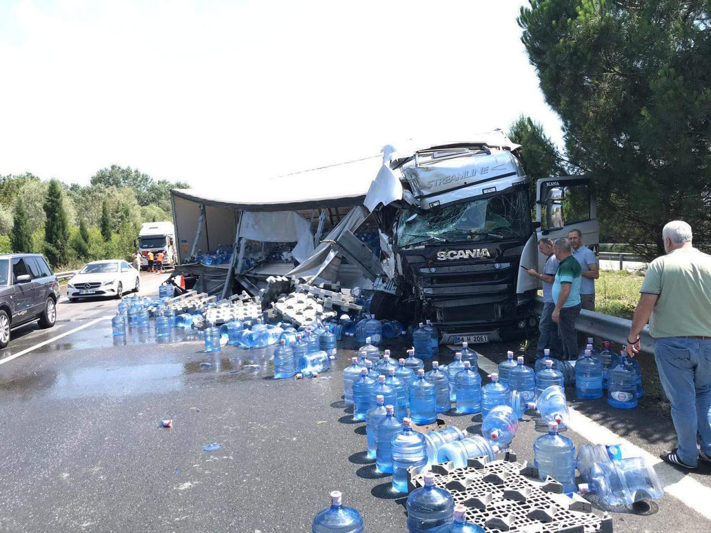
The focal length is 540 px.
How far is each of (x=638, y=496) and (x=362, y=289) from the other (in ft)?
27.8

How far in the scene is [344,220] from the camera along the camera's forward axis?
13.7 m

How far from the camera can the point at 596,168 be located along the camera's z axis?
823cm

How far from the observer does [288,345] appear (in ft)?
29.4

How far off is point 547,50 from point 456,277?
12.5 ft

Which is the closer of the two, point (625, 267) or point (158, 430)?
point (158, 430)

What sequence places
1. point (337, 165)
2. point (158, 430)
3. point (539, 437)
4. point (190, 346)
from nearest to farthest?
point (539, 437)
point (158, 430)
point (190, 346)
point (337, 165)

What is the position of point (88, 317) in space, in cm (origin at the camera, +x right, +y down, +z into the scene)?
(-791, 151, 1595)

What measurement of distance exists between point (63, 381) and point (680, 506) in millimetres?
8125

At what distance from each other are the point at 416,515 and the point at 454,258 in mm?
5397

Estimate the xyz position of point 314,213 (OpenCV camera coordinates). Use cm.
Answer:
(-122, -156, 1584)

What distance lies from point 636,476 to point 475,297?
15.7 feet

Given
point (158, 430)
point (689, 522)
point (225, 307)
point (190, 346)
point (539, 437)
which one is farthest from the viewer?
point (225, 307)

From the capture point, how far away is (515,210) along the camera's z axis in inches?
360

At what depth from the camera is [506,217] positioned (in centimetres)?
908

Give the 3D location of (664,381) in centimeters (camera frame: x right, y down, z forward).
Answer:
(254, 95, 443)

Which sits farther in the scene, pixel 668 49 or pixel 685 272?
pixel 668 49

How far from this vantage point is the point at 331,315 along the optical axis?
11.1m

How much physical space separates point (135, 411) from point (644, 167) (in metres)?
7.52

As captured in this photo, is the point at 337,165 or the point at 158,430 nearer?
the point at 158,430

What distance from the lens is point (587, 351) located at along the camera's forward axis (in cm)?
622

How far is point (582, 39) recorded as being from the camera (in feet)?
25.2

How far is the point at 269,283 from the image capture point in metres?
13.2
